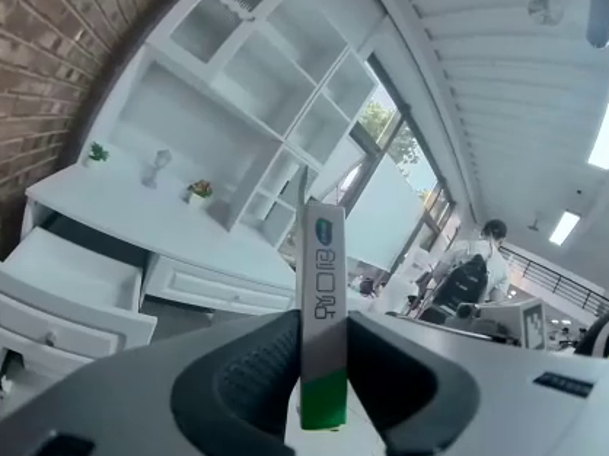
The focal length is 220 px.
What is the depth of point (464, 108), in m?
2.14
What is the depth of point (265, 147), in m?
1.11
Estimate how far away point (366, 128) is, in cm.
209.5
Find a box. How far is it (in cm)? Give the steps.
Location: (319, 299)
Endpoints: (300, 316), (346, 316)
Span in the image = 346 - 300 = 46 px
Actual span ~ 2.2 cm
Depth = focal length * actual span / span in the image = 220 * 2.2 / 46 = 10.5 cm
